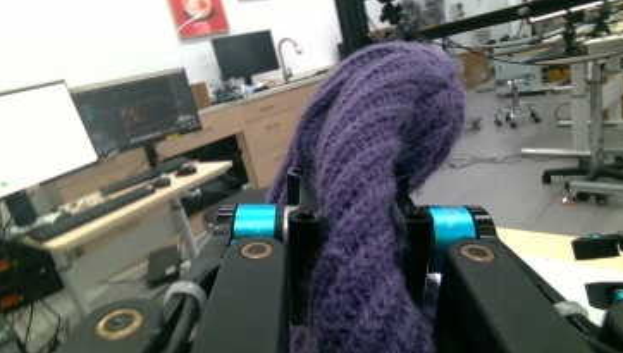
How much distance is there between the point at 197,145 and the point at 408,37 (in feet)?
5.912

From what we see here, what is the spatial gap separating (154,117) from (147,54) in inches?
58.99

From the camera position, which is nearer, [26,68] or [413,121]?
[413,121]

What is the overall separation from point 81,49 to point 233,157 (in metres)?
1.353

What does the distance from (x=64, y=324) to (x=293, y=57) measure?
3.004 metres

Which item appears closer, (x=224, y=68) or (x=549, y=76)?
(x=224, y=68)

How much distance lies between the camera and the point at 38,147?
4.692 feet

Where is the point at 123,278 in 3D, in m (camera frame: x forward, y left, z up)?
(2.336, 1.189, -0.640)

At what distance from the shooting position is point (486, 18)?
106.7cm

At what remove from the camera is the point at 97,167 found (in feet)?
7.506

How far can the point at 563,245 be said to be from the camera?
584mm

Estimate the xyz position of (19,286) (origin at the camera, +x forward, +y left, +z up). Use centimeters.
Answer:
(223.2, 176.8, -66.8)

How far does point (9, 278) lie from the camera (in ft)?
7.221

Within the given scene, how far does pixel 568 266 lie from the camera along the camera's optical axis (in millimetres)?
529

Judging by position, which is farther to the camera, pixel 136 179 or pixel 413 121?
pixel 136 179

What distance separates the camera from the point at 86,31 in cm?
273.2

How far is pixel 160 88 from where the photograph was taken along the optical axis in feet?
6.047

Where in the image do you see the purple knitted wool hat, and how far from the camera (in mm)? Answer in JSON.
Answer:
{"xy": [374, 193], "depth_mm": 80}
